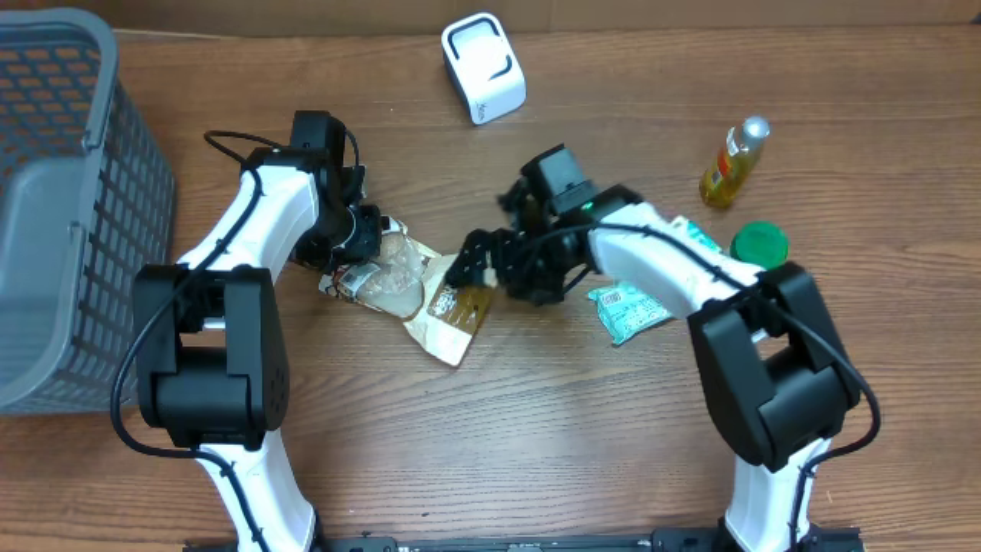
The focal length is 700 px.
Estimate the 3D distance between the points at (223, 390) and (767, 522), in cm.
46.7
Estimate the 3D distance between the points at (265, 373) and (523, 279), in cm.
37.6
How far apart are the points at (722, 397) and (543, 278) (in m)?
0.327
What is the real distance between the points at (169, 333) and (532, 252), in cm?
41.2
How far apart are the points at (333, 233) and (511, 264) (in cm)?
20.5
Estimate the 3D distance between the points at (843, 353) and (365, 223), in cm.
54.6
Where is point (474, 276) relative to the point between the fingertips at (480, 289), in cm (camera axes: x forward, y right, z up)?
-10.1, -0.6, 1.6
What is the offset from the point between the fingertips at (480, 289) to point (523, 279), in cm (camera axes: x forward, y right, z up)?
-8.9, 5.1, 1.2
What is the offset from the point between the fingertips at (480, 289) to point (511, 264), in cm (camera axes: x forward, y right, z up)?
-9.4, 3.7, 3.0
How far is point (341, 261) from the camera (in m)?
0.846
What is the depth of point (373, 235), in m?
0.842
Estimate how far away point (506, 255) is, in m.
0.808
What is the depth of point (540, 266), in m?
0.792
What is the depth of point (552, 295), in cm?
85.2
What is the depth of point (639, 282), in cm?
62.2
